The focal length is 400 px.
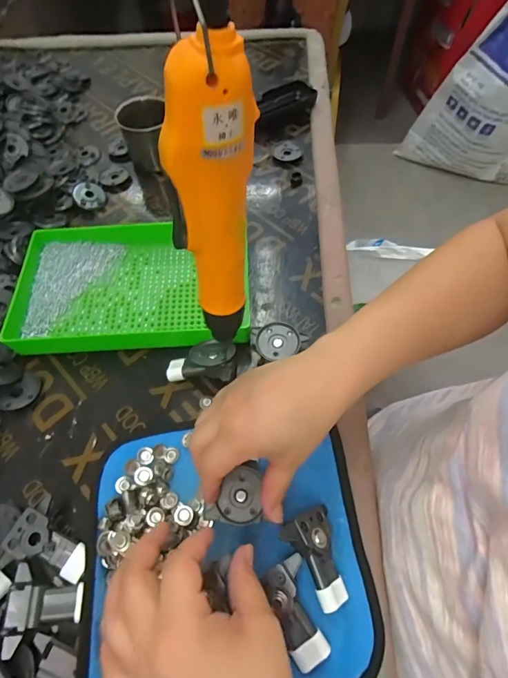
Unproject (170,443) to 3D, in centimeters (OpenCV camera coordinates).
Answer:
(-7.5, 9.5, 36.5)

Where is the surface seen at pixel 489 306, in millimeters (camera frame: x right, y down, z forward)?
(176, -24, 302)

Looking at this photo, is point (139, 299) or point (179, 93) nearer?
point (179, 93)

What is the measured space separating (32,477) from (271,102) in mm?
603

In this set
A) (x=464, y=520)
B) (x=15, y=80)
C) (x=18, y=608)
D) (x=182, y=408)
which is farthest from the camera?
(x=15, y=80)

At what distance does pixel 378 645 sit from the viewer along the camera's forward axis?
28.2 centimetres

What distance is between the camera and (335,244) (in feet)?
1.533

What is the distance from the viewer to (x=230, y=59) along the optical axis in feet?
0.522

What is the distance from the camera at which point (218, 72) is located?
0.515 feet

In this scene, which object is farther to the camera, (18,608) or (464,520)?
(18,608)

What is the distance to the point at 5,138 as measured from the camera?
55.6cm

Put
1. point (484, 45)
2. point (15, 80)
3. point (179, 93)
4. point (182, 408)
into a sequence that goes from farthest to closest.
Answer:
point (484, 45) → point (15, 80) → point (182, 408) → point (179, 93)

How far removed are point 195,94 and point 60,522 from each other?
34.1 cm

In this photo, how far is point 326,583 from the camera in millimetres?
291

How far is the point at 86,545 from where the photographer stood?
32.5cm

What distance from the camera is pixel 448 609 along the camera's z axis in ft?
0.850

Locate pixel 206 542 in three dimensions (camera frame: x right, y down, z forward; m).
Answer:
(-0.029, 0.125, 0.248)

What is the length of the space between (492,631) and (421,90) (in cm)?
261.3

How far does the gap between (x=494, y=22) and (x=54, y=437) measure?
1979mm

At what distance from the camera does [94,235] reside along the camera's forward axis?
0.464m

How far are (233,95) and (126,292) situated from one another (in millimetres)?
308

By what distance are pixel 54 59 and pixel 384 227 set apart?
1.587m

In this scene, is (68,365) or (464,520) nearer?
(464,520)
